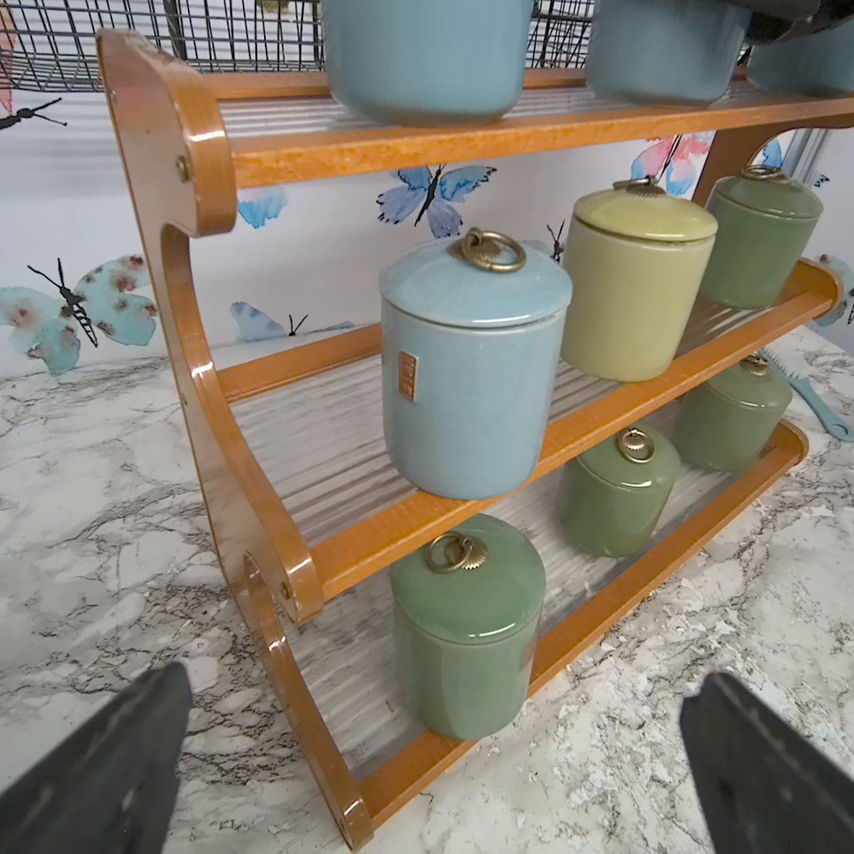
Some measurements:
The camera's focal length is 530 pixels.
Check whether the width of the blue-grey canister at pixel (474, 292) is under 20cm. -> yes
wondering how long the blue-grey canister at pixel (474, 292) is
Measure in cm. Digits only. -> 10.5
